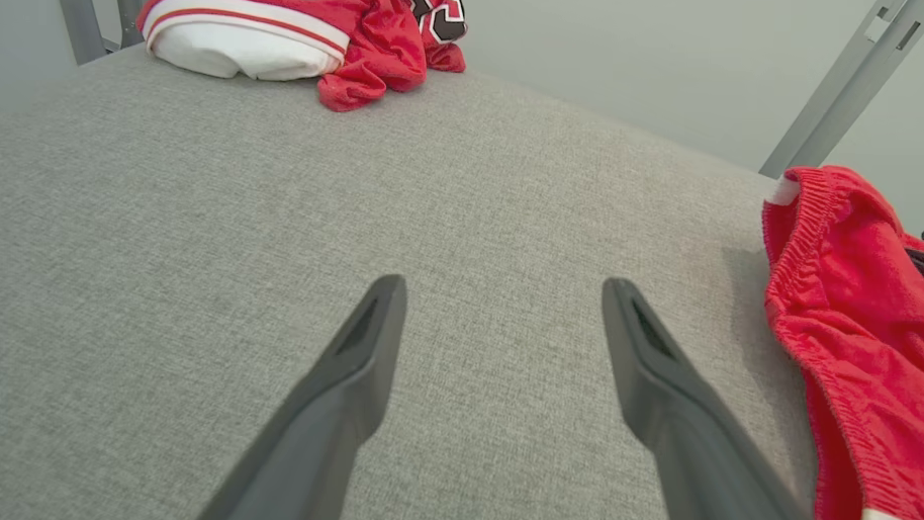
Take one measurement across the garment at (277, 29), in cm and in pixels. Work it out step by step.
Physical span ≈ 22.1 cm
Edge pixels: (137, 24), (460, 36)
Span in the image = sqrt((460 - 137)^2 + (36 - 24)^2) = 323 px
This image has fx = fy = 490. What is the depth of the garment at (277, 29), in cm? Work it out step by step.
Depth = focal length * physical span / span in the image = 490 * 22.1 / 323 = 33.5 cm
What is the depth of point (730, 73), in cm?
64.7
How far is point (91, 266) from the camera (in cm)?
18.8
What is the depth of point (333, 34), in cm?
31.7
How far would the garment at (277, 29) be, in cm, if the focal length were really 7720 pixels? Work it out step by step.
Depth = focal length * physical span / span in the image = 7720 * 22.1 / 323 = 528.2 cm
